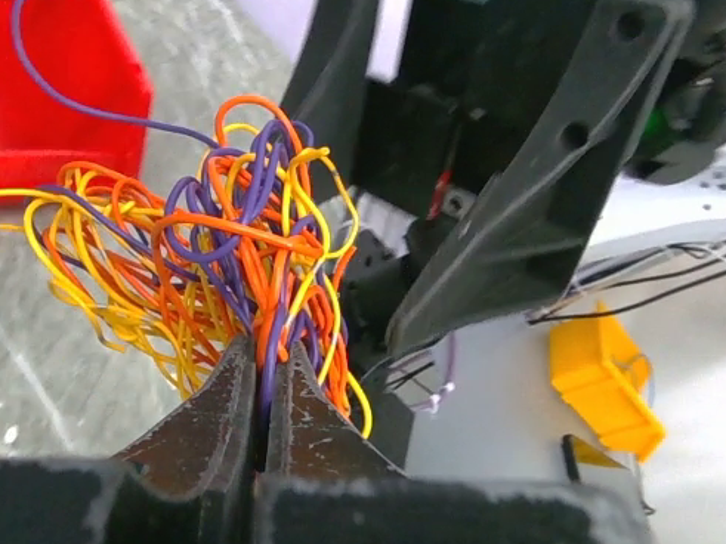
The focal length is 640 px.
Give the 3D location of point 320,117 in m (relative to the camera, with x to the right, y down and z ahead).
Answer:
(-0.016, -0.056, 0.234)

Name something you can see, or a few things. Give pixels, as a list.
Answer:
- wires (192, 252)

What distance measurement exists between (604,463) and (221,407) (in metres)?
0.796

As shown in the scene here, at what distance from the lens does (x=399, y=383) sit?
0.562 metres

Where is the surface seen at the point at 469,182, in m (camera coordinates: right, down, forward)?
(0.041, -0.035, 0.259)

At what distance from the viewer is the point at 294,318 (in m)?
0.135

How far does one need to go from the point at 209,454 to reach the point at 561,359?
0.793m

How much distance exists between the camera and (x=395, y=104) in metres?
0.253

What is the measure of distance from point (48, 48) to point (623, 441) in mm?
789

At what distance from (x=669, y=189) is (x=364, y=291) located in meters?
0.244

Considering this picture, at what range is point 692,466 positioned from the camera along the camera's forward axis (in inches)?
44.51

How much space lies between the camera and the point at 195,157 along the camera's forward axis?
19.72 inches

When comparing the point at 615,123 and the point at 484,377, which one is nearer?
the point at 615,123

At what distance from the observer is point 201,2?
612 mm

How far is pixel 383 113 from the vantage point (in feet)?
0.847

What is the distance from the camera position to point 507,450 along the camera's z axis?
0.658 m

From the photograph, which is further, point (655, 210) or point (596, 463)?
point (596, 463)

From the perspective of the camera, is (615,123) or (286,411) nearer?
(286,411)
